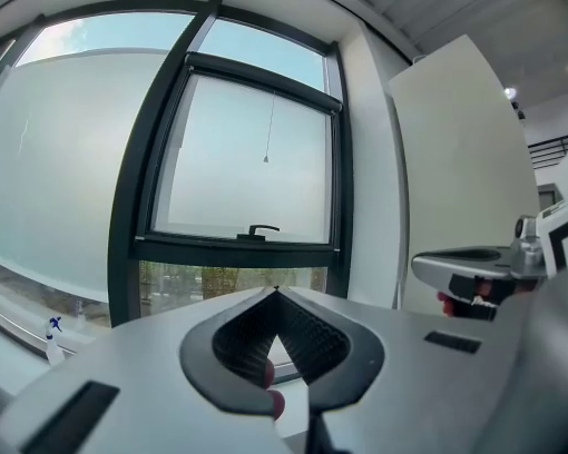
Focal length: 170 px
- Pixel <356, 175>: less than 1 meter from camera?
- Yes.
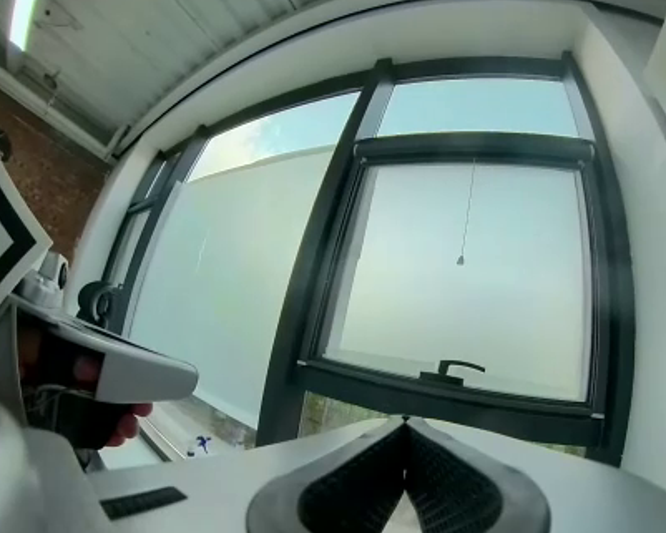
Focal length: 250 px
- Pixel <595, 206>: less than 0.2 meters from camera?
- No.
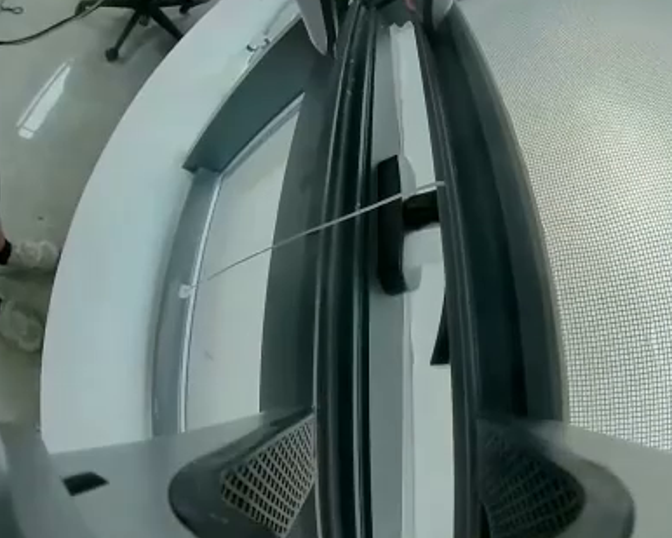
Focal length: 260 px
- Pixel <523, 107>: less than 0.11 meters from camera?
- No.
